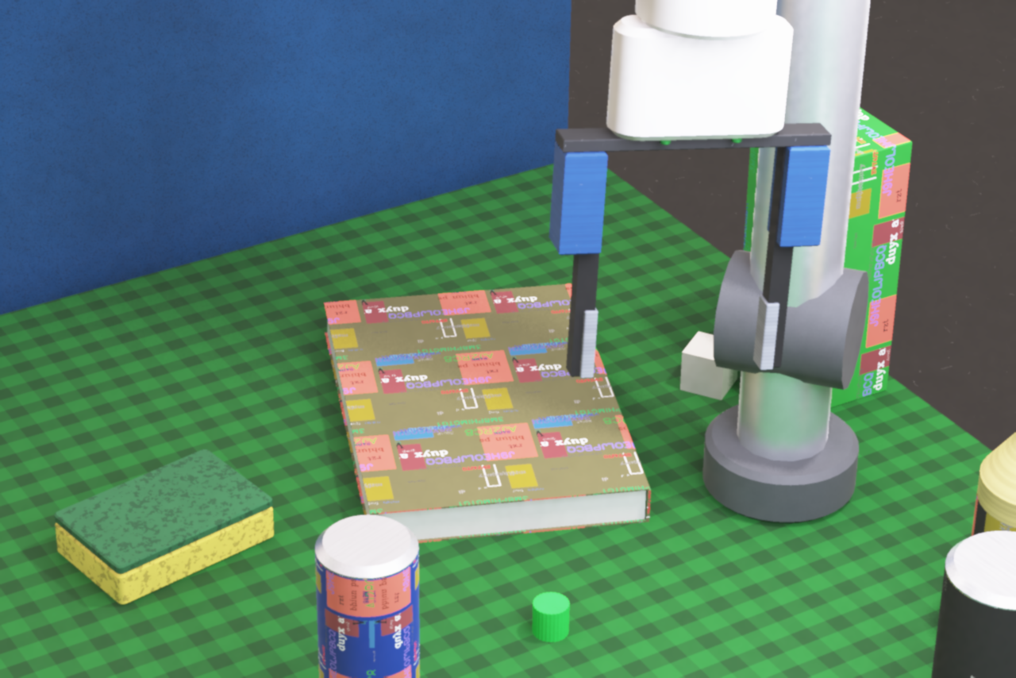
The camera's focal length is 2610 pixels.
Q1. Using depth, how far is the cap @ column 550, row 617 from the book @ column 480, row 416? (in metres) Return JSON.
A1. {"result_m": 0.20}

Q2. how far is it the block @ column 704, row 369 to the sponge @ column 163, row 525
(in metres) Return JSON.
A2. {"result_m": 0.38}

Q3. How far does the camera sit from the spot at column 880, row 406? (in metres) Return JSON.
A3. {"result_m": 1.70}

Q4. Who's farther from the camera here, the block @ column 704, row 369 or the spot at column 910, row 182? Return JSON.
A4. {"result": "spot at column 910, row 182"}

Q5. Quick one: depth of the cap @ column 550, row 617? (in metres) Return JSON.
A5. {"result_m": 1.47}

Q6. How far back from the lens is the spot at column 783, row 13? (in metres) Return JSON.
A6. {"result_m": 1.45}

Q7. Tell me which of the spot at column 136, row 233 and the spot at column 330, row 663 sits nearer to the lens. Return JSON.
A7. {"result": "spot at column 330, row 663"}

